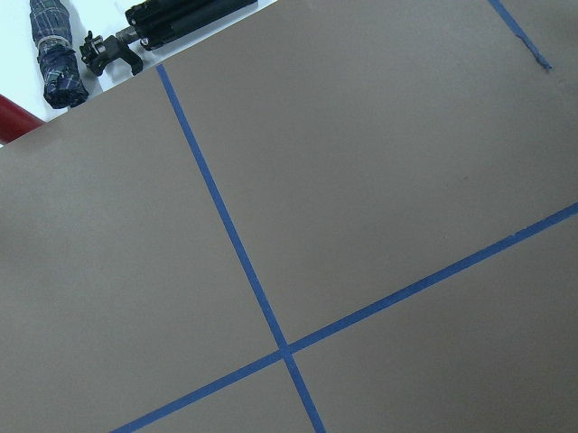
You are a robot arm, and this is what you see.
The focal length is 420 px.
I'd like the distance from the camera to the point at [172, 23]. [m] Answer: roughly 0.638 meters
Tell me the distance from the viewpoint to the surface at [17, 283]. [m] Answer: roughly 0.513 meters
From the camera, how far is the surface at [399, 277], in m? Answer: roughly 0.445 meters
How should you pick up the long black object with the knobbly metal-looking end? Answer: Grip its thick body firmly, avoiding the knobbly end
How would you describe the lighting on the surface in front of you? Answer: Dim and fairly even
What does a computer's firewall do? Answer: Filters network traffic to block unwanted connections
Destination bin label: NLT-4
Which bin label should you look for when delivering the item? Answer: You should look for the bin labelled NLT-4.
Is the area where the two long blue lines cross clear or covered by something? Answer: It is clear, with nothing resting on the crossing.
